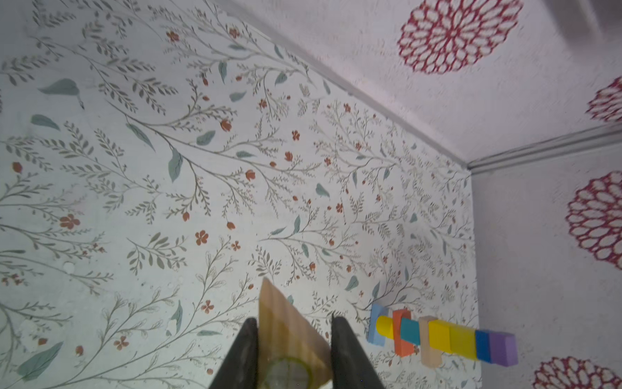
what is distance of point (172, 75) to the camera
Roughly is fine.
Roughly 0.30 m.

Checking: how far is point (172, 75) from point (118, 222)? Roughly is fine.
Roughly 0.19 m.

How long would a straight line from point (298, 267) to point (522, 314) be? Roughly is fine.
Roughly 0.63 m.

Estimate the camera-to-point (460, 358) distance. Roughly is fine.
Roughly 0.57 m.

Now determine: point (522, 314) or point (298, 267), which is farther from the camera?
Point (522, 314).

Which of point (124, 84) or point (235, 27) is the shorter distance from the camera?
Point (124, 84).

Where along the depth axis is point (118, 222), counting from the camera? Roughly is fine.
Roughly 0.25 m.

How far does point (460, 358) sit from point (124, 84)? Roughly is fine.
Roughly 0.80 m.

